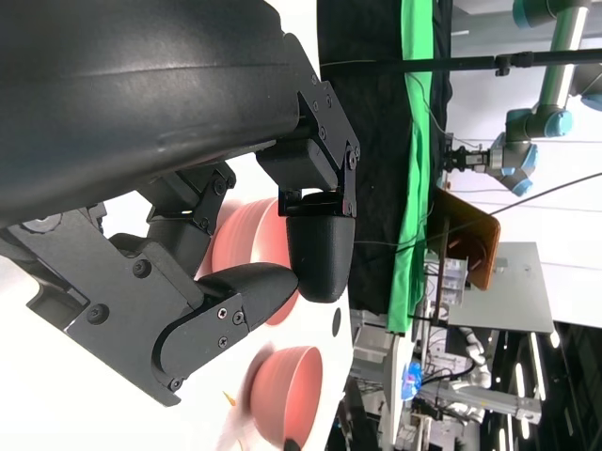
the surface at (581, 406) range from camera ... 3.92 m.
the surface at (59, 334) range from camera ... 0.20 m.
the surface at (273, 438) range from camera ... 0.38 m.
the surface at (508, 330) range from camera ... 1.35 m.
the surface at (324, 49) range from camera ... 0.86 m.
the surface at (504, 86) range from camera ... 2.05 m.
